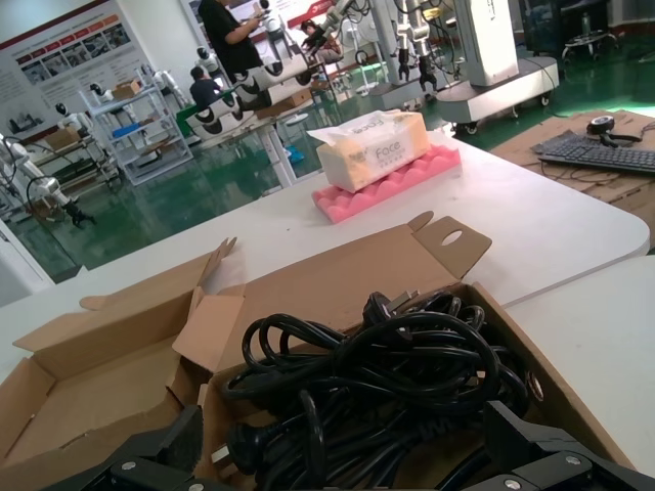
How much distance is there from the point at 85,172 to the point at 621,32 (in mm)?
5846

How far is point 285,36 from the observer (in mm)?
4953

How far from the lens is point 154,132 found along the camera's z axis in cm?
510.8

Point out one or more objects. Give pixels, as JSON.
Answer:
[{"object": "cords", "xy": [380, 378]}, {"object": "plug", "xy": [382, 304]}]

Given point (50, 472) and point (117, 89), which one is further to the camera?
point (117, 89)

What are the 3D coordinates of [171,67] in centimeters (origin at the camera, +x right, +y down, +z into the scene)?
(-205.5, -235.4, 518.5)

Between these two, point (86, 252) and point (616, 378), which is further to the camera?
point (86, 252)

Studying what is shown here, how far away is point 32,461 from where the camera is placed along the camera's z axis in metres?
0.342

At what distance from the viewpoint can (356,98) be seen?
14.676ft

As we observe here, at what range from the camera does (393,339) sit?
0.821 feet

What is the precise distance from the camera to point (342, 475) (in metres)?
0.248

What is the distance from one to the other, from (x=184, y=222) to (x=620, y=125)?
115.66 inches

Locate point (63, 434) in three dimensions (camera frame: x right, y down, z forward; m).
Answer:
(-0.280, 0.198, 0.419)

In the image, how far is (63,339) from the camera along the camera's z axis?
1.714ft

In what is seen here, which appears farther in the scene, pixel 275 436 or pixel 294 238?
pixel 294 238

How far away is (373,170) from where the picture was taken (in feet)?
1.988

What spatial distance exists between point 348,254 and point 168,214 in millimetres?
3501

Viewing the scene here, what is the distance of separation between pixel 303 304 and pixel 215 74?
518.4cm
